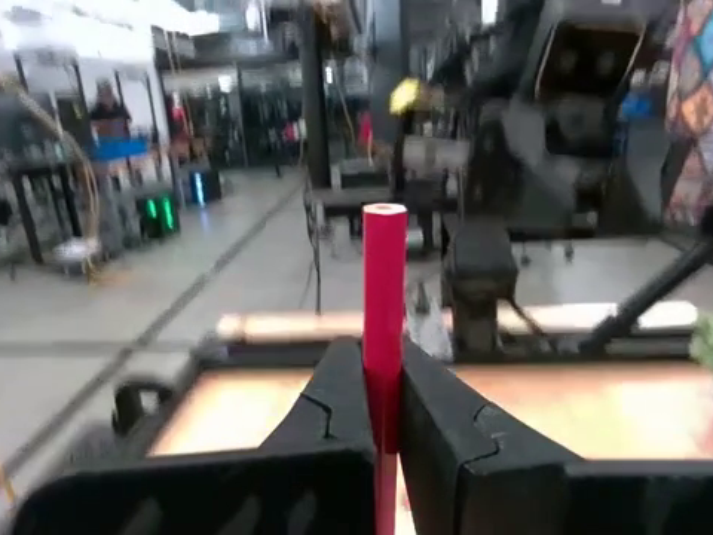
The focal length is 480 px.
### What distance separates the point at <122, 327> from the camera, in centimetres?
274.1

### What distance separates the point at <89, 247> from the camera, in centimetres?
371.7

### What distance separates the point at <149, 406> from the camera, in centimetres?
55.3

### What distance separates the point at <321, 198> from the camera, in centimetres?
108.9

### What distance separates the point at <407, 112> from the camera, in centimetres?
26.5

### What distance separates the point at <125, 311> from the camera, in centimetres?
298.3

